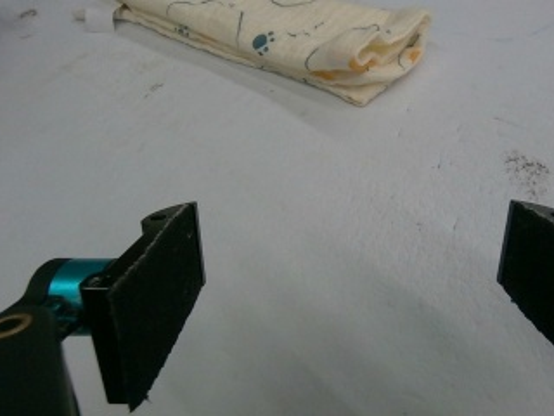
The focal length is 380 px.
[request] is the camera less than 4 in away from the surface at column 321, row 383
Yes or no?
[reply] No.
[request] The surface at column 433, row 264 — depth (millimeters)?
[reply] 137 mm.
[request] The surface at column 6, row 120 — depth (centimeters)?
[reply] 27.3 cm.
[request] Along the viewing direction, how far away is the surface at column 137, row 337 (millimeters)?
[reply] 72 mm.
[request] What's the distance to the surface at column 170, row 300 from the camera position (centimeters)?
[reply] 8.6 cm.
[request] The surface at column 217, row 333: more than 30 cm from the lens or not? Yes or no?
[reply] No.
